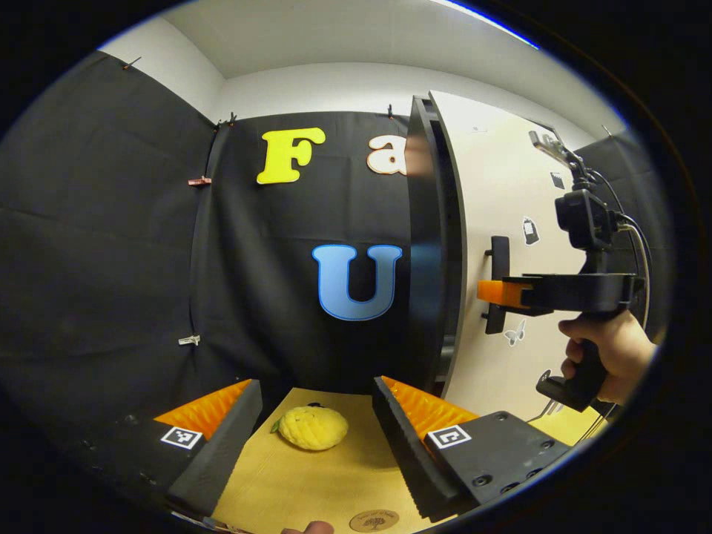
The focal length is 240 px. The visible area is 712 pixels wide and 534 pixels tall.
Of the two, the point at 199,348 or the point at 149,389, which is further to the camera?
the point at 199,348

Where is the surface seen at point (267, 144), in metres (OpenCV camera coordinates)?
(-0.356, -0.603, 0.843)

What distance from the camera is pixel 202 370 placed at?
2.450 feet

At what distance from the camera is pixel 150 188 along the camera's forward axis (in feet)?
1.707

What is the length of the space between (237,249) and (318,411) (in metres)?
0.706

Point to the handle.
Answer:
(498, 259)

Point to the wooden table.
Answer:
[288, 482]

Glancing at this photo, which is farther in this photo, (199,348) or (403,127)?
(403,127)

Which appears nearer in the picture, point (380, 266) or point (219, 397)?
point (219, 397)

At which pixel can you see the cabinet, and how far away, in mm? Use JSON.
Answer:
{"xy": [429, 252], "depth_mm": 482}

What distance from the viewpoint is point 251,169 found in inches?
32.89

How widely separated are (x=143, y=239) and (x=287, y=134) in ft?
2.479

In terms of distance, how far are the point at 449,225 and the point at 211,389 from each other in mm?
1106

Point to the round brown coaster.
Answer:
(374, 521)

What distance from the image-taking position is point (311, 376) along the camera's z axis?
0.833 m

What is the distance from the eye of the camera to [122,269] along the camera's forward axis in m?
0.433

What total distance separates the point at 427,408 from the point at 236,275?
0.874m

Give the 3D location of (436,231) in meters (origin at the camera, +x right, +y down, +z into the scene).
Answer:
(0.148, -0.072, 0.412)

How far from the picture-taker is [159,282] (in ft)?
1.935

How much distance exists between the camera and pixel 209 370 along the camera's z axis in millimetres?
771

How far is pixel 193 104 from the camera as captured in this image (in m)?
0.666
